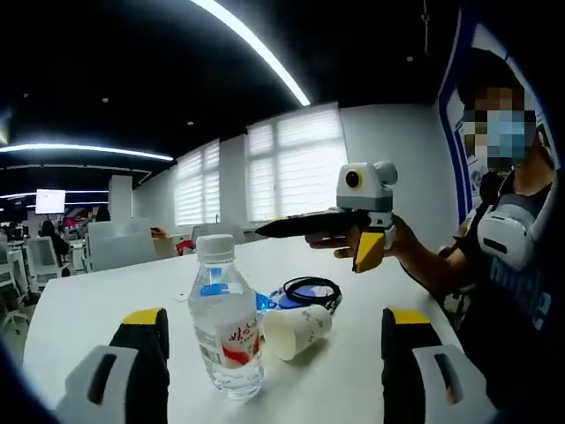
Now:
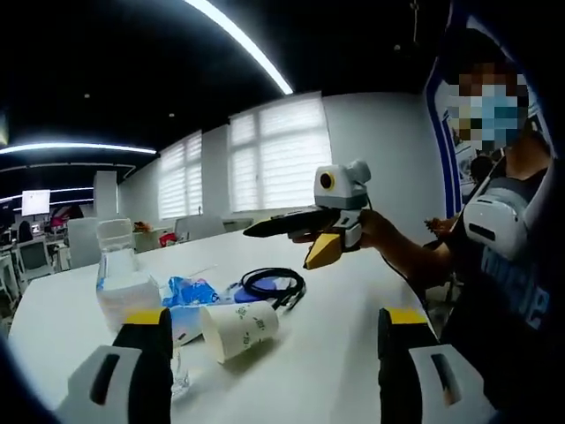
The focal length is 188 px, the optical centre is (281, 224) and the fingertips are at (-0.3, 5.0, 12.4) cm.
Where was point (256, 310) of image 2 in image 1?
[316, 313]
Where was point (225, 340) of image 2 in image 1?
[297, 338]
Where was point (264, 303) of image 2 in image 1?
[318, 307]
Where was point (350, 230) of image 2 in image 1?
[388, 230]
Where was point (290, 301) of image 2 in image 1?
[331, 306]
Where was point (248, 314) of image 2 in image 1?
[312, 316]
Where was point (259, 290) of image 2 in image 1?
[301, 296]
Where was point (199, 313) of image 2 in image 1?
[263, 317]
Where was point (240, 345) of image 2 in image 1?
[305, 343]
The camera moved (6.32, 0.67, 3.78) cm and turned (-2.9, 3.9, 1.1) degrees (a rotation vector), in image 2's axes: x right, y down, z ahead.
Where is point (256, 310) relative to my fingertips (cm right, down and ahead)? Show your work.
In image 1: (316, 313)
Lens distortion: too large to triangulate
Depth by eye: about 20.3 cm
Right of the camera: about -3.0 cm
Down from the camera: about 10.1 cm
Offset = (right, down, depth) - fingertips = (-3.0, 10.1, 20.3) - (-0.3, 5.0, 12.4) = (-2.7, 5.1, 7.9) cm
Between the fingers? no
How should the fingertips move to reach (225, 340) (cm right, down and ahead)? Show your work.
In image 1: (297, 338)
Lens distortion: too large to triangulate
Depth by eye: about 15.6 cm
Right of the camera: about -5.6 cm
Down from the camera: about 11.6 cm
Offset = (right, down, depth) - fingertips = (-5.6, 11.6, 15.6) - (-0.3, 5.0, 12.4) = (-5.3, 6.6, 3.2) cm
Between the fingers? no
